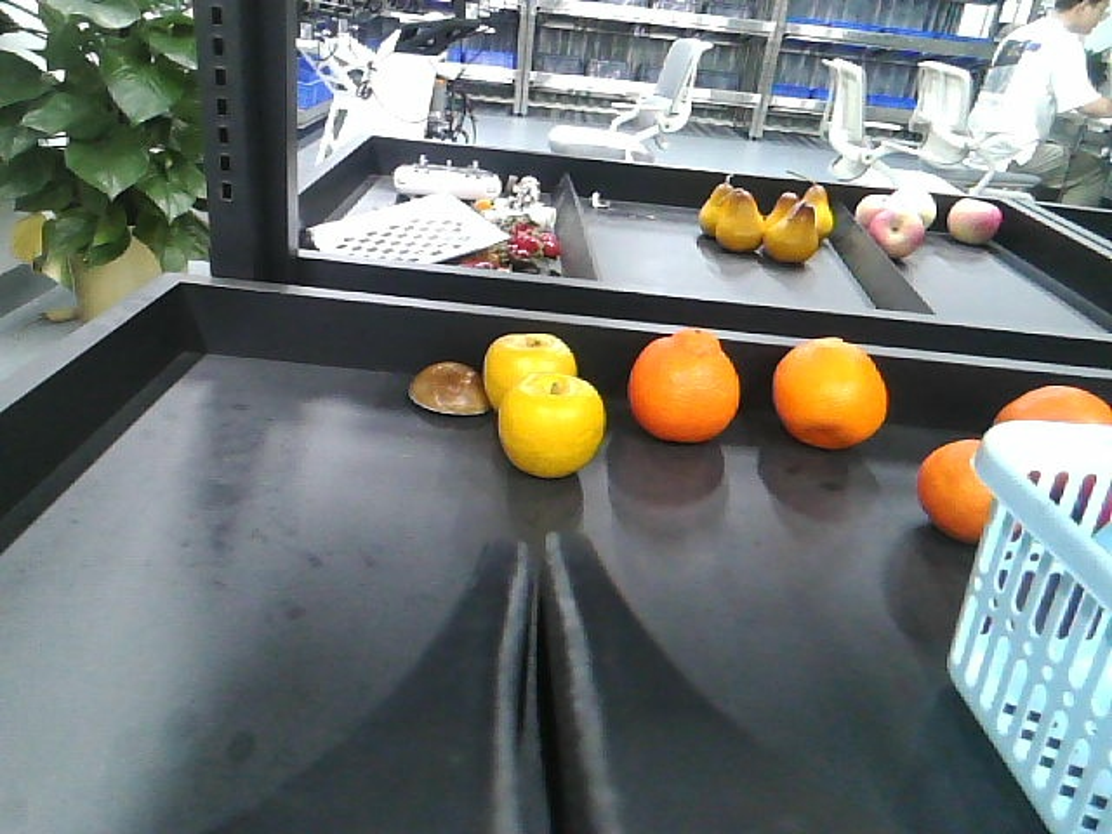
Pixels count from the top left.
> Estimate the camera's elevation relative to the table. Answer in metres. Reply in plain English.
The camera is at 0.345 m.
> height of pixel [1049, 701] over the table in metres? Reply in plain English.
Its height is 0.065 m.
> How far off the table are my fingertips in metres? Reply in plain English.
I'd estimate 0.267 m.
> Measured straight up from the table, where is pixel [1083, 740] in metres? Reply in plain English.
Its height is 0.069 m.
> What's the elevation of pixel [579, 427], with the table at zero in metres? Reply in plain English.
It's 0.047 m up.
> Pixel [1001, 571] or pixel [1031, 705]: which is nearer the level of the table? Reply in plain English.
It's pixel [1031, 705].
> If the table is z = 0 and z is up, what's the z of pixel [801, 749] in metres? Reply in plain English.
Its height is 0.000 m.
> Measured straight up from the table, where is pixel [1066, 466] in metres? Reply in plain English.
It's 0.133 m up.
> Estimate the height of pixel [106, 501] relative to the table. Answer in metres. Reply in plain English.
It's 0.000 m up.
